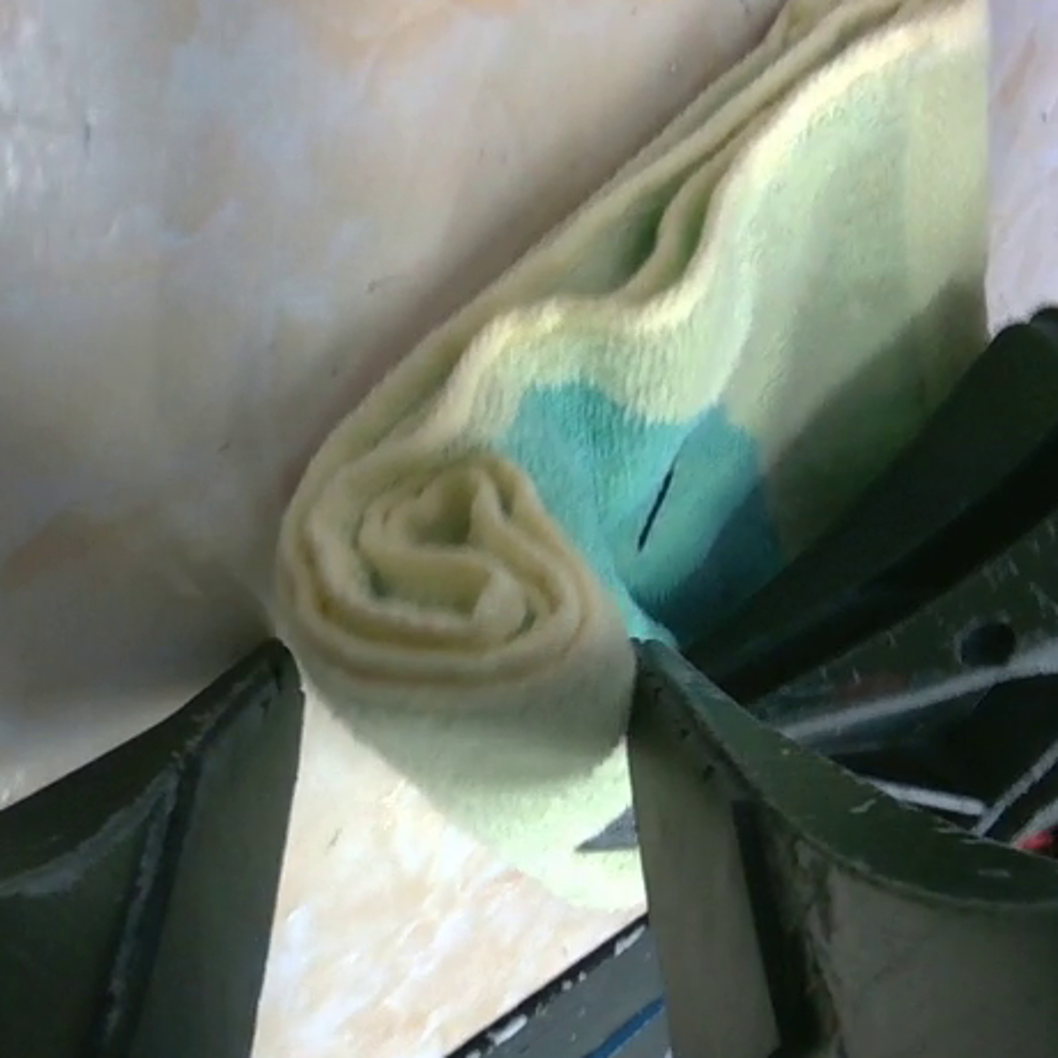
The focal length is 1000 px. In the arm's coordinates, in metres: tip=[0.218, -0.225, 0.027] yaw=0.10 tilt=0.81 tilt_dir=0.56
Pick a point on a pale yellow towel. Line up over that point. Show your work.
Pale yellow towel: at (744, 307)
Spot straight below the gripper: (458, 664)
Gap right in the image ~ 0.063 m
Gap up in the image ~ 0.041 m
Image right, in the arm's axes = (cos(yaw), sin(yaw)) = (cos(0.10), sin(0.10)) = (0.995, 0.100)
Image up, in the arm's axes = (-sin(yaw), cos(yaw)) = (-0.100, 0.995)
Move = gap right * image right + gap up * image up = 0.063 * (0.995, 0.100) + 0.041 * (-0.100, 0.995) = (0.059, 0.047) m
New position = tip + move = (0.218, -0.225) + (0.059, 0.047) = (0.277, -0.178) m
Length of the move = sqrt(0.059**2 + 0.047**2) = 0.075 m
Already lined up (within 0.02 m)? 0.075 >= 0.02, so no
